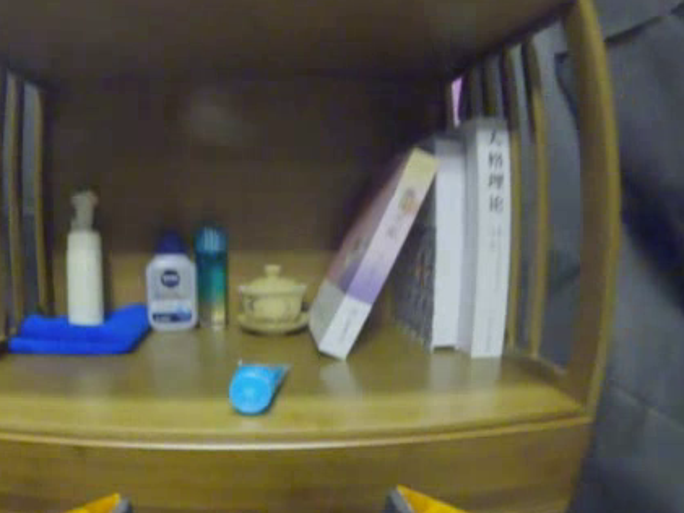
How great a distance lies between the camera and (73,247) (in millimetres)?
629

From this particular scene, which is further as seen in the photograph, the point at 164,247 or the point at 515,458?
the point at 164,247

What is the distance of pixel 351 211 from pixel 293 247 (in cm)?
10.0

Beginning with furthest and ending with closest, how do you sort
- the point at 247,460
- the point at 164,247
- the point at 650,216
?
1. the point at 650,216
2. the point at 164,247
3. the point at 247,460

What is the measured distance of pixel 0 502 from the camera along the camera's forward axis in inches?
12.49

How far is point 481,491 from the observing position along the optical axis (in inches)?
15.38

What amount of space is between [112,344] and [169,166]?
299mm

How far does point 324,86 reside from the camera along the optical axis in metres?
0.714

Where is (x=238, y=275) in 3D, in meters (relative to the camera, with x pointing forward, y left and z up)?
(0.722, 0.144, -0.029)

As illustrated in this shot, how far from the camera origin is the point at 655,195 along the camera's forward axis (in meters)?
0.819

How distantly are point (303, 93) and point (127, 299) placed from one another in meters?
0.422

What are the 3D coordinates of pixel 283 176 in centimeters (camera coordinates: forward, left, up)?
(72.1, 7.9, 12.9)

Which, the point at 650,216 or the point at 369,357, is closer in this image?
the point at 369,357

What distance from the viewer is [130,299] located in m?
0.702

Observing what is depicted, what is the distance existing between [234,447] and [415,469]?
0.144 m

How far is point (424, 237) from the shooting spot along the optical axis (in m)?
0.600

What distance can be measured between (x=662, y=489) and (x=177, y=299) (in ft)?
3.079

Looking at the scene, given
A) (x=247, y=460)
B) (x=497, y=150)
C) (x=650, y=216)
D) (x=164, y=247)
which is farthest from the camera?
(x=650, y=216)

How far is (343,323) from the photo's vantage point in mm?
558

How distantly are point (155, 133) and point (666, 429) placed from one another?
103.1cm

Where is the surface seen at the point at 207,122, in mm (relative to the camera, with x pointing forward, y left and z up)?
(696, 182, 219)

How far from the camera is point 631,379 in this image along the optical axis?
88.0cm
